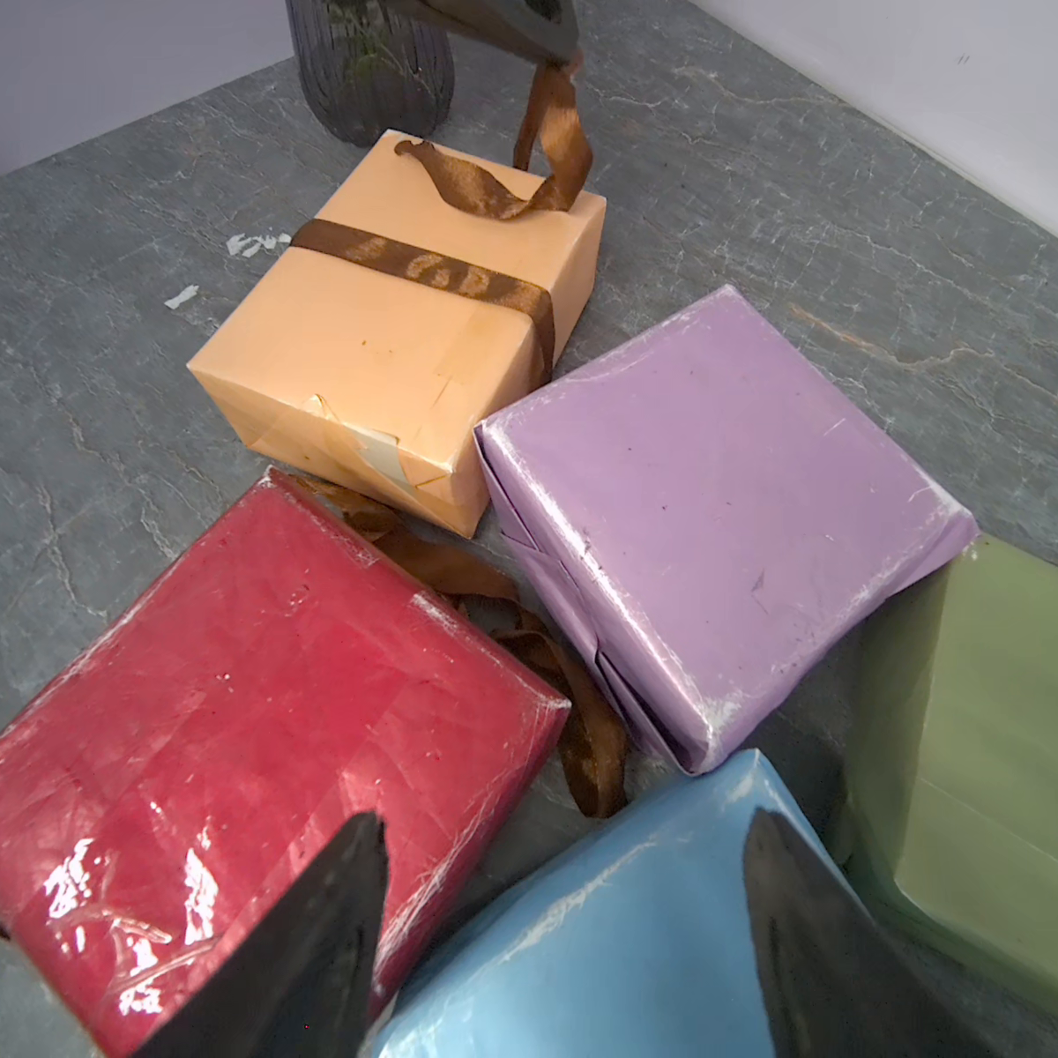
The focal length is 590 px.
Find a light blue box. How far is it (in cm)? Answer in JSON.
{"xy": [625, 942], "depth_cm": 16.0}
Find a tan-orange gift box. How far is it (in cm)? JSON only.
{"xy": [396, 340], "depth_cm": 26.1}
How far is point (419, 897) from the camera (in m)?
0.163
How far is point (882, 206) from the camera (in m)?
0.415
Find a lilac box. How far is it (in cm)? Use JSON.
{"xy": [708, 513], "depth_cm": 21.2}
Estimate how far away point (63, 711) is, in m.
0.181
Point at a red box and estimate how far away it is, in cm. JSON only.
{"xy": [242, 725], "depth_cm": 18.1}
